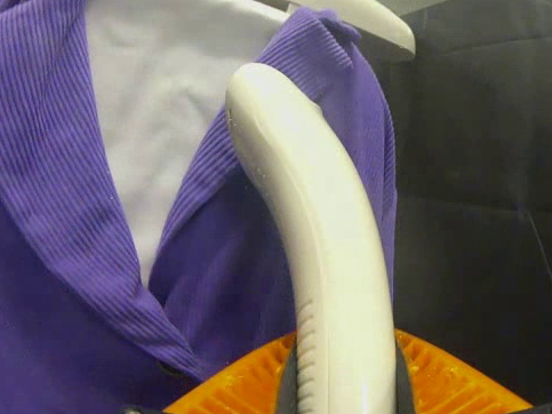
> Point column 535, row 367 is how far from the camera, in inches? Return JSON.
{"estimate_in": 17.4}
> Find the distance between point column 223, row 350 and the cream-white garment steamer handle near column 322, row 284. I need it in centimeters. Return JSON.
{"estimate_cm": 12.3}
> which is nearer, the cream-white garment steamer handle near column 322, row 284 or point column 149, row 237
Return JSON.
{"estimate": "cream-white garment steamer handle near column 322, row 284"}
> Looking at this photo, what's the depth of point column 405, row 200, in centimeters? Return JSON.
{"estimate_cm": 75.6}
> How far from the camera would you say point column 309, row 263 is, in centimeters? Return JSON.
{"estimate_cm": 11.4}
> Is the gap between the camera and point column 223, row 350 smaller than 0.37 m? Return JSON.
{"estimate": true}
